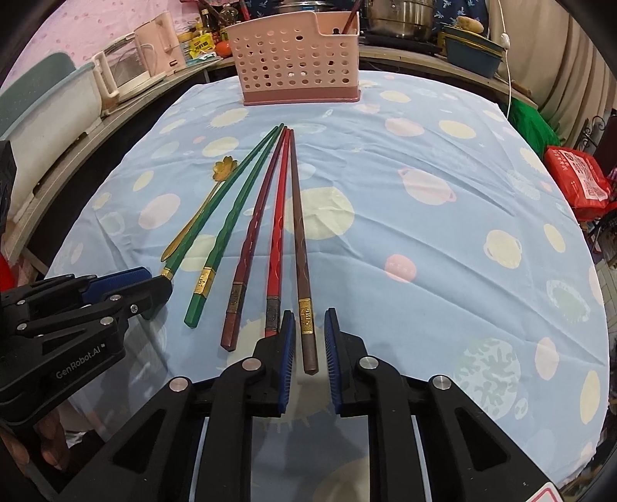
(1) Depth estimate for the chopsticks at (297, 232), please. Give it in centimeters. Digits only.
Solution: 15.7
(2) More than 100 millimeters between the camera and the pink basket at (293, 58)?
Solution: Yes.
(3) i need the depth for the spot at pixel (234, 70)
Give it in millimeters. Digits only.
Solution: 597
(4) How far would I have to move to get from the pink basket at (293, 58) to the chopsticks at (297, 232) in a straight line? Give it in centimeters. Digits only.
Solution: 26.8
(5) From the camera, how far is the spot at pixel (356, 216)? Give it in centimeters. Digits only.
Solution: 16.2
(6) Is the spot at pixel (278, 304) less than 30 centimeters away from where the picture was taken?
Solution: Yes.
